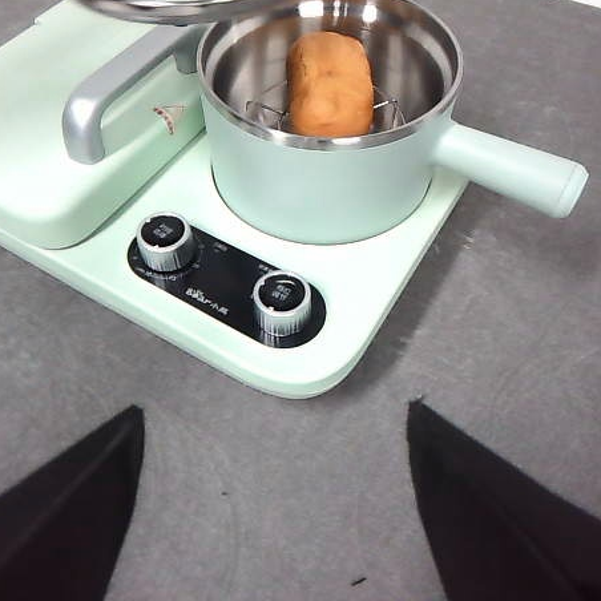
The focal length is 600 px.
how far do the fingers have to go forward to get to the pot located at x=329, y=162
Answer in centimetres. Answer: 22.1 cm
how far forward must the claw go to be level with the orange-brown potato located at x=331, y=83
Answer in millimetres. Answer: 262 mm
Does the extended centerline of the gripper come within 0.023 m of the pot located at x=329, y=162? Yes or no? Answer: No
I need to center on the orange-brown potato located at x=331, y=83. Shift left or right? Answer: Right
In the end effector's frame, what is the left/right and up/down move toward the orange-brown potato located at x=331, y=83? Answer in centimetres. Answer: 3.4 cm to the right, 5.3 cm up
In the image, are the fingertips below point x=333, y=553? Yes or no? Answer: No
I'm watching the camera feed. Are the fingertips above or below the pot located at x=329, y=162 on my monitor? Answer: Below
